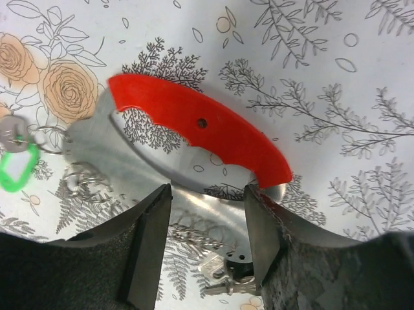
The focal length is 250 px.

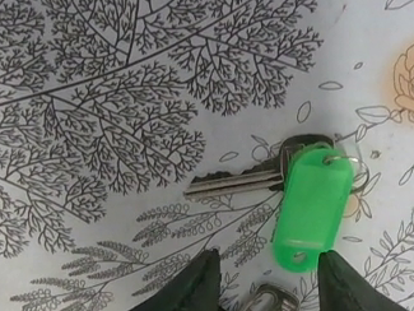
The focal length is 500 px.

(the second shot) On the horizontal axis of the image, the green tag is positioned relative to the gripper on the right.
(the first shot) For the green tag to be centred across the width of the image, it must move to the right.
